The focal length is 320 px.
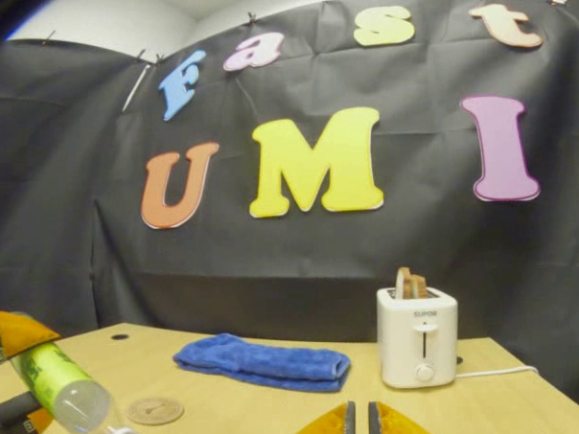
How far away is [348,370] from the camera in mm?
507

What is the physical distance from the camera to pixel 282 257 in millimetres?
766

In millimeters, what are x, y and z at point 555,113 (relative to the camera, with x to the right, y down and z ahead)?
(622, -346, 517)

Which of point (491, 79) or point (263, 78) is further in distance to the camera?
point (263, 78)

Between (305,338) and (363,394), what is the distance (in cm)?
32.8

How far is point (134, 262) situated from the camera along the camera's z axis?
3.204ft

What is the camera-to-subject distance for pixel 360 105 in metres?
0.799

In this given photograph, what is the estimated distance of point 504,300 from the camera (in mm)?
544

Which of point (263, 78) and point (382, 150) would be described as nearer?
point (382, 150)

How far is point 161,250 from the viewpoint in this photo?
944mm

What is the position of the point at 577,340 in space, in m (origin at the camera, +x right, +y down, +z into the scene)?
(0.653, 0.302, 0.416)

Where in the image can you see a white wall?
[115,16]

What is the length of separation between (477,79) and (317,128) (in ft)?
1.567

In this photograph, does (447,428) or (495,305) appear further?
(495,305)

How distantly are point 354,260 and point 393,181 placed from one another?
233 mm

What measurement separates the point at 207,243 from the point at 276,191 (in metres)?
0.262

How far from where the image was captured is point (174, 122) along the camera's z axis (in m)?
1.123

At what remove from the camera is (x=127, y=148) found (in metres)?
1.190
